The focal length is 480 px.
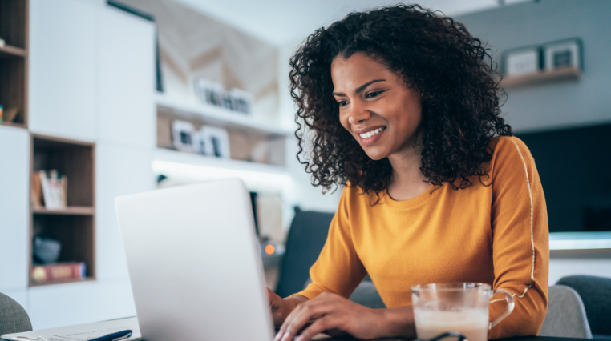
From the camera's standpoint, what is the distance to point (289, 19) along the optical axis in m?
4.26

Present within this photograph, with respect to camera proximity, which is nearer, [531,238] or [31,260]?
[531,238]

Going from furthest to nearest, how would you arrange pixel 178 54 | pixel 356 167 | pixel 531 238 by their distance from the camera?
1. pixel 178 54
2. pixel 356 167
3. pixel 531 238

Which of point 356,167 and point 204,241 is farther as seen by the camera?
point 356,167

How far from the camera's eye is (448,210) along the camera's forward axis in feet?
3.41

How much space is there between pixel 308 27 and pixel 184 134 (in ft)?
5.34

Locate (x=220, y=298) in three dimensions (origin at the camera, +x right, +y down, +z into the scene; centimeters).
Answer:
(-11, 16, 61)

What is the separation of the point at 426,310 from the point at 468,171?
46 centimetres

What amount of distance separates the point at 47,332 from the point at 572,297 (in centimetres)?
118

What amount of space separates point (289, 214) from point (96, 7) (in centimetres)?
251

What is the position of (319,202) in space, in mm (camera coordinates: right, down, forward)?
(134, 310, 4562)

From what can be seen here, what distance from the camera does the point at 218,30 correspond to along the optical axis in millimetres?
4166

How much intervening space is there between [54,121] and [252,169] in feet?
5.76

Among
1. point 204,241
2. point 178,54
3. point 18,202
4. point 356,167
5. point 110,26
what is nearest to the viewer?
point 204,241

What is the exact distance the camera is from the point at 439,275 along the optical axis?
102cm

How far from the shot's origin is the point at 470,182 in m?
1.02

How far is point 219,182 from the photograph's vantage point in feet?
1.97

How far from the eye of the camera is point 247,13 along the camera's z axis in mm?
4115

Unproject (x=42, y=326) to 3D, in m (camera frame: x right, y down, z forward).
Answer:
(-1.25, 0.74, 2.26)

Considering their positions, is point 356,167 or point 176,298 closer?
point 176,298

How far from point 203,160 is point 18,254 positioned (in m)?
1.47

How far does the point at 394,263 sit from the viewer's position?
107 centimetres

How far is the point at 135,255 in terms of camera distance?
0.76 meters
